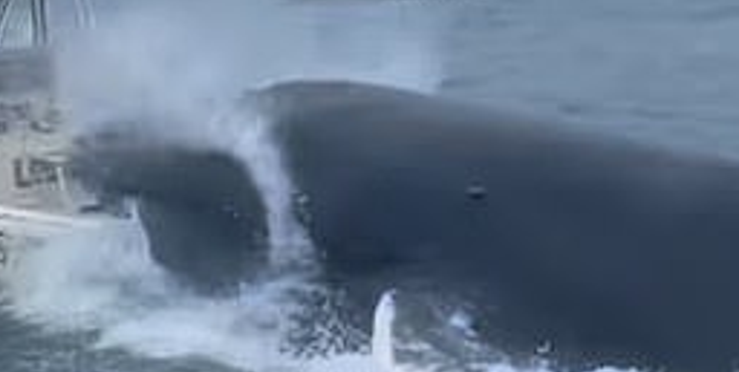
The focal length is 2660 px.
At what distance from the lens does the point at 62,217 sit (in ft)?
78.2

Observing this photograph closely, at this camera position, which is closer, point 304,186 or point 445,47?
point 304,186

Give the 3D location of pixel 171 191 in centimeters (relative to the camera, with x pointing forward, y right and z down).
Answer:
(2256, -167, 5)

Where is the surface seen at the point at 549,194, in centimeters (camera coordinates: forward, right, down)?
(2015, 137, 7)

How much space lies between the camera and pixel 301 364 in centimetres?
2077

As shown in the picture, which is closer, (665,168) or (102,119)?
(665,168)

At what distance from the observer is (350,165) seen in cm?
2098

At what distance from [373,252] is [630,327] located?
7.46ft

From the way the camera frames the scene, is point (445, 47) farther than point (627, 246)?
Yes

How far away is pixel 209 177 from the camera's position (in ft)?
72.7

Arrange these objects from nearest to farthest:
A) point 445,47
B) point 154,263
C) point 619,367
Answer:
point 619,367 → point 154,263 → point 445,47

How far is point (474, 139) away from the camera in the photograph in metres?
21.1

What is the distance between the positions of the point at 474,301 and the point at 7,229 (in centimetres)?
605

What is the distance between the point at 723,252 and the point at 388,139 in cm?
322

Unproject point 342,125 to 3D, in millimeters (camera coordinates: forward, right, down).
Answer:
(21578, -222, -491)

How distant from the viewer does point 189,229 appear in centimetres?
2275

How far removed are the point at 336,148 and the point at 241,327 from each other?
169cm

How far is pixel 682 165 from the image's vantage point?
20.9m

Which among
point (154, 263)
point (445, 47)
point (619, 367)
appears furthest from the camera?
point (445, 47)

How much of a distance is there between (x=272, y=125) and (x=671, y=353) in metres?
4.51

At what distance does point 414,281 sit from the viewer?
1994 centimetres

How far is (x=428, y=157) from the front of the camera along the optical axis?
818 inches

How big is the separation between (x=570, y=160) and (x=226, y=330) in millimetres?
3245
